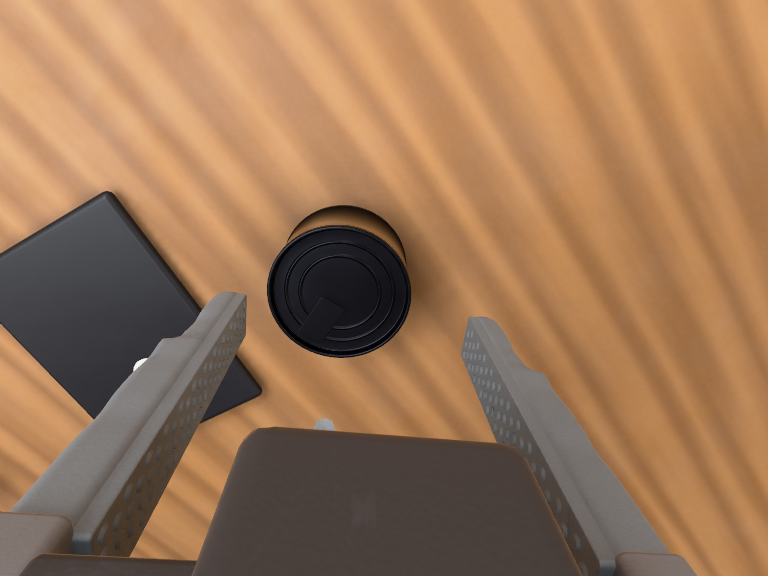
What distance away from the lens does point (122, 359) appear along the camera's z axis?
27.9 cm

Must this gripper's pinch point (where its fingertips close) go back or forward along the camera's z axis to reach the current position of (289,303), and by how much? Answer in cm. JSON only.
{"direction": "forward", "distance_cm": 6.1}

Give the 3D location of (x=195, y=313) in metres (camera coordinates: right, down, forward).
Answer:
(-0.112, 0.015, 0.268)

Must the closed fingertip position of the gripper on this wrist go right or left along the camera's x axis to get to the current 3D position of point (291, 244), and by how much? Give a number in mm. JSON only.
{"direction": "left", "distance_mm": 34}

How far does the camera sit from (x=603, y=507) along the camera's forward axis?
86 millimetres

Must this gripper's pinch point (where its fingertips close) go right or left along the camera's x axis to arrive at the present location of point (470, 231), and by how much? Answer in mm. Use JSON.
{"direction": "right", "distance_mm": 59}

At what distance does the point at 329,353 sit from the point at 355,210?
78 millimetres

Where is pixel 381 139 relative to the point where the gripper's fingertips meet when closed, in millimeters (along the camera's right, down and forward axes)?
(8, -92, 70)

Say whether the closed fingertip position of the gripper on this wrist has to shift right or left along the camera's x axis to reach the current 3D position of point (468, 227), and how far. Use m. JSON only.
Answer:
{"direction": "right", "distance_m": 0.058}

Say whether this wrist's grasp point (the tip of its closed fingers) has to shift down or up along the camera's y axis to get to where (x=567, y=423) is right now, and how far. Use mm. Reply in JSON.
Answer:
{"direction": "down", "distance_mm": 19}

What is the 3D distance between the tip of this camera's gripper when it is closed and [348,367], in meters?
0.131

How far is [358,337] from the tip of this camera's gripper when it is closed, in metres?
0.070

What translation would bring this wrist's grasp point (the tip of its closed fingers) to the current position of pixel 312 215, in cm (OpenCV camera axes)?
(-3.0, -5.4, 8.1)

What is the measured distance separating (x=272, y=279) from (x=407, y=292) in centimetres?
6.7

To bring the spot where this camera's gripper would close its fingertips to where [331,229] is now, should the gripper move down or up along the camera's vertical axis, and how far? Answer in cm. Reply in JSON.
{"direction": "up", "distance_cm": 4.1}

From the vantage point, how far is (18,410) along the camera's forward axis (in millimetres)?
302

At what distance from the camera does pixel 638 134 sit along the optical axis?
23.9cm

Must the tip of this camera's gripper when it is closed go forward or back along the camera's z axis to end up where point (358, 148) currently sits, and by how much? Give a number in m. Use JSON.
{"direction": "forward", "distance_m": 0.072}

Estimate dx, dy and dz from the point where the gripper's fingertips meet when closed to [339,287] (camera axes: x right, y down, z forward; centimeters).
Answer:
(-1.3, -1.4, 5.8)

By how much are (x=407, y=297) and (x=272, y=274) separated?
0.067 meters
